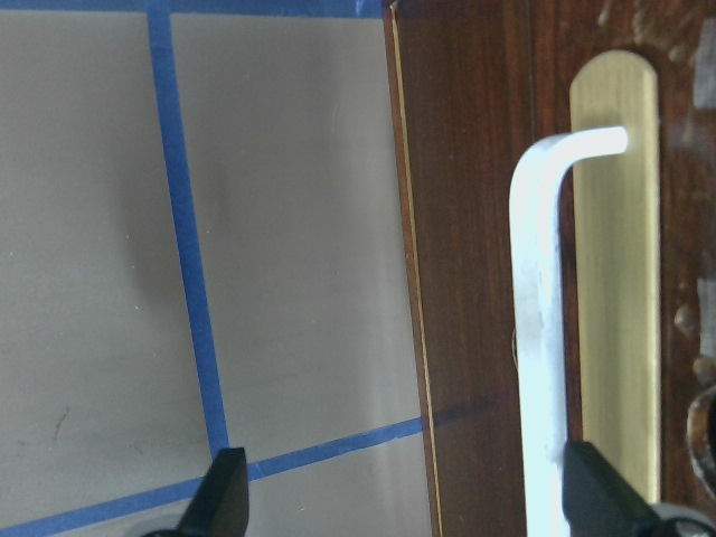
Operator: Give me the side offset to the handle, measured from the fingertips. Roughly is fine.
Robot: right by 4 cm
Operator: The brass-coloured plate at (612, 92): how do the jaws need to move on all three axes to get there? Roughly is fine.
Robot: right by 6 cm, up by 11 cm, forward by 0 cm
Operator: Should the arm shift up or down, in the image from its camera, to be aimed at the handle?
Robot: up
